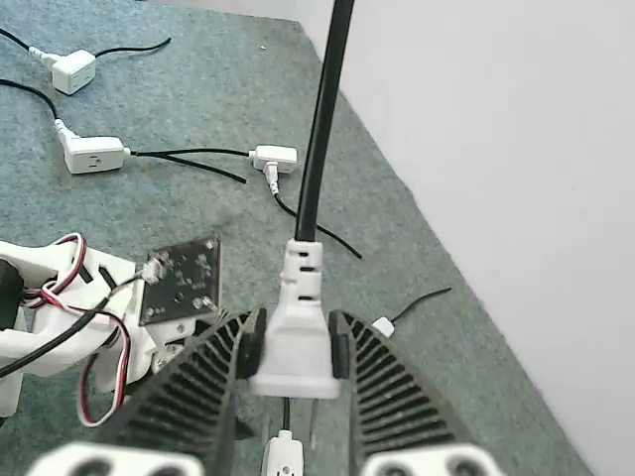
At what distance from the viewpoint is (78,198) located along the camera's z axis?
41.3 cm

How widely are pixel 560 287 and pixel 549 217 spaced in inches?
3.05

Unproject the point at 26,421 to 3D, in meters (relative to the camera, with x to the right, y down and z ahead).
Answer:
(-0.208, 0.126, 0.308)

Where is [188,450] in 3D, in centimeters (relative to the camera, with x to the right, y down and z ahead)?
(-2.4, 3.7, 7.8)

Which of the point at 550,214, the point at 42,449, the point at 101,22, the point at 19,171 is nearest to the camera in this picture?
the point at 42,449

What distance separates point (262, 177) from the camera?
52.2cm

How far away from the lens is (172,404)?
0.282 feet

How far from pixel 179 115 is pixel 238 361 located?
0.47 metres

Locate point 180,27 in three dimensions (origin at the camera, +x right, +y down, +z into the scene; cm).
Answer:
(-19.8, -28.5, 60.6)

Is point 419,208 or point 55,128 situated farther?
point 419,208

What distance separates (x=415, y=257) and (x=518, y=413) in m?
0.21

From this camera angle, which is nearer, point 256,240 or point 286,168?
point 256,240

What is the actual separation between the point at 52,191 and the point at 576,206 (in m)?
0.51

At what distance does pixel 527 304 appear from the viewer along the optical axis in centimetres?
52.7

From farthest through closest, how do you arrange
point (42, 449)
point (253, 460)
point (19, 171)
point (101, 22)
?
point (101, 22) → point (19, 171) → point (253, 460) → point (42, 449)

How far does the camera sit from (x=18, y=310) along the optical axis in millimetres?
206

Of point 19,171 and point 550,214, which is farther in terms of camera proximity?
point 550,214

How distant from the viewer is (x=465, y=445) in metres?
0.08

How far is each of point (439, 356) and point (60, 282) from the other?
39.0cm

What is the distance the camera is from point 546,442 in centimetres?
49.4

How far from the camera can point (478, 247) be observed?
56.2 centimetres

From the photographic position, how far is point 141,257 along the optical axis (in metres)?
0.41

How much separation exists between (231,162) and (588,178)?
378mm
